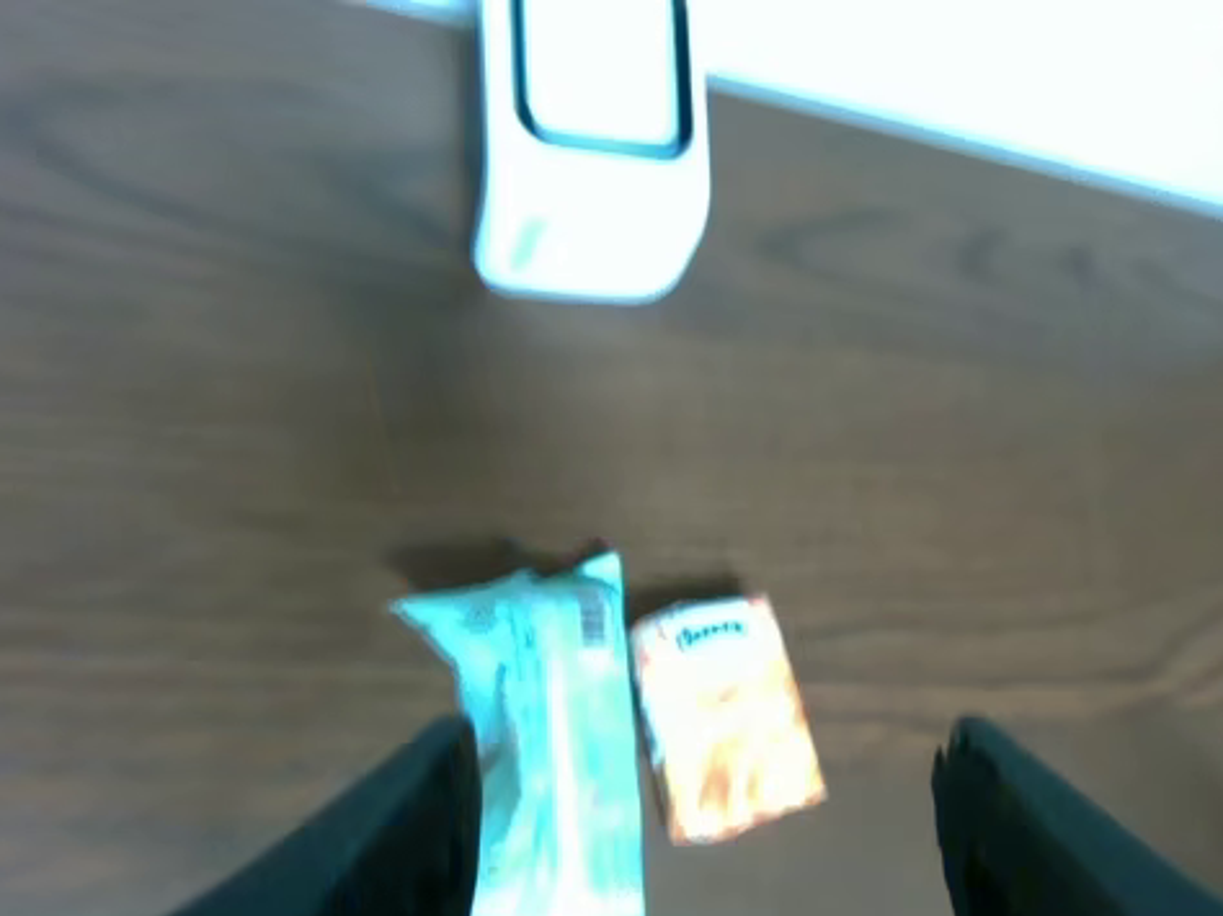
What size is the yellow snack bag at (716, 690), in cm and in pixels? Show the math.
Real size: about 7.7 cm
Edge pixels: (694, 604), (751, 826)
Size in pixels = sqrt((751 - 694)^2 + (826 - 604)^2) = 229 px
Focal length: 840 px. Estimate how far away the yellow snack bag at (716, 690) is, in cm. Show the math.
Distance from the camera = focal length * real size / size in pixels = 840 * 7.7 / 229 = 28.2 cm
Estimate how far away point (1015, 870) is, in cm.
6.3
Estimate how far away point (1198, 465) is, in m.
0.502
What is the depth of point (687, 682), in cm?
29.0
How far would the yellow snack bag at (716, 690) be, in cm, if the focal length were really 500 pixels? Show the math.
Distance from the camera = focal length * real size / size in pixels = 500 * 7.7 / 229 = 16.8 cm
